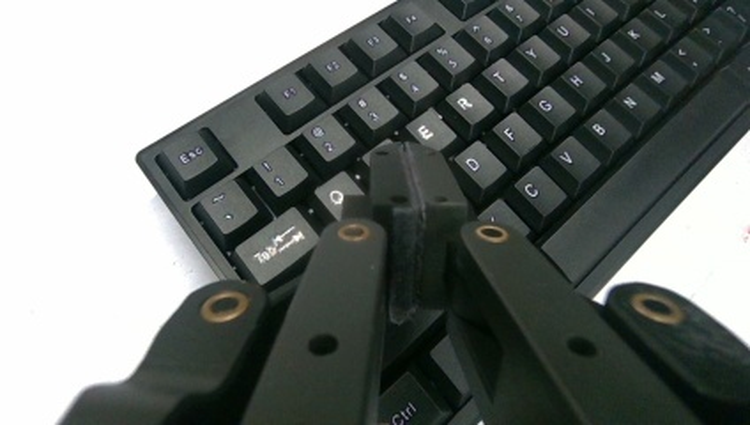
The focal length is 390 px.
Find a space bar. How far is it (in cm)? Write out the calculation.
Position in the image: (579, 243)
Edge pixels: (632, 158), (664, 190)
Apparent size = √((664 − 632)² + (190 − 158)²) = 45 px
Real size ≈ 1.5 cm
Depth = focal length × real size ÷ apparent size = 390 × 1.5 ÷ 45 = 13.0 cm
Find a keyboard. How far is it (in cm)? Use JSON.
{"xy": [573, 100], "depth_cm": 14.0}
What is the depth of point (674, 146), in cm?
13.7
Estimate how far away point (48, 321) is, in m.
0.116
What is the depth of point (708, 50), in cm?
15.5
